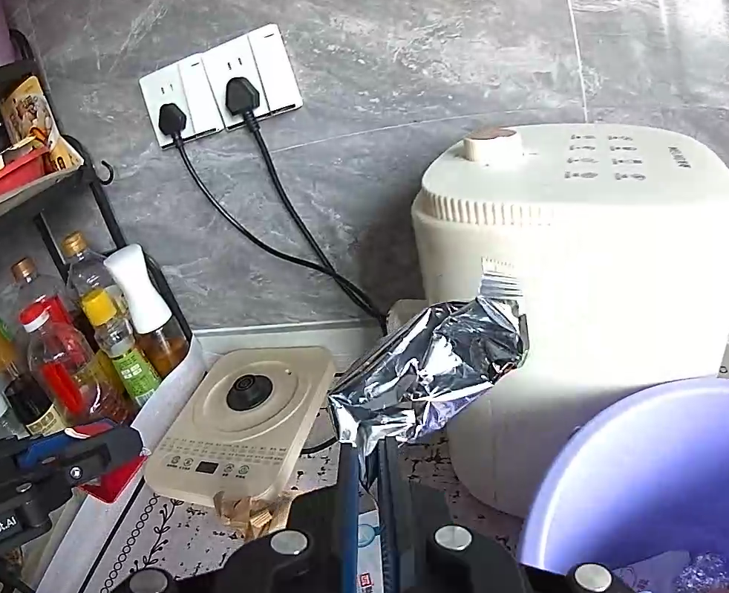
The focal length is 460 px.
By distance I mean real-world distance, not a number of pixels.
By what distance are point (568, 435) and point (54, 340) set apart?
1.630 ft

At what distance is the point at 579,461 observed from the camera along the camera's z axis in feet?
0.575

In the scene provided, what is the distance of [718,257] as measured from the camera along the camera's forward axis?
0.167 meters

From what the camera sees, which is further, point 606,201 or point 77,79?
point 77,79

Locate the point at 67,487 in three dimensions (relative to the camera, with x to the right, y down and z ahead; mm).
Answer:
(-124, 76, 148)

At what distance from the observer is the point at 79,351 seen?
1.434 ft

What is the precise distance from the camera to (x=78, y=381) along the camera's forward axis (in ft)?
1.418

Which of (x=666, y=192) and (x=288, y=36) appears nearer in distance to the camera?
(x=666, y=192)

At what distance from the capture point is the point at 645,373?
200 millimetres

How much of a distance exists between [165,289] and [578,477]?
0.519m

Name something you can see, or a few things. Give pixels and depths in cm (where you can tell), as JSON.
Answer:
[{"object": "blue-and-white box", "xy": [366, 577]}, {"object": "purple bucket", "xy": [645, 442], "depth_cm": 19.3}, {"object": "silver foil wrapper", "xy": [428, 367], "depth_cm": 13.8}]

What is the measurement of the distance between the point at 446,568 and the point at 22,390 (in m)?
0.544

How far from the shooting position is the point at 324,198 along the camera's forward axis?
0.460m

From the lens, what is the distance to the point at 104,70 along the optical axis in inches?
16.66

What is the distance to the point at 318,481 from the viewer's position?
0.402 m

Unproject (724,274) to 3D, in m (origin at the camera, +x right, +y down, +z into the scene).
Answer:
(0.177, -0.015, 0.173)

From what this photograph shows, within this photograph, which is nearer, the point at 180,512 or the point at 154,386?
the point at 180,512

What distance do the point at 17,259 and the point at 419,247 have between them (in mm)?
583
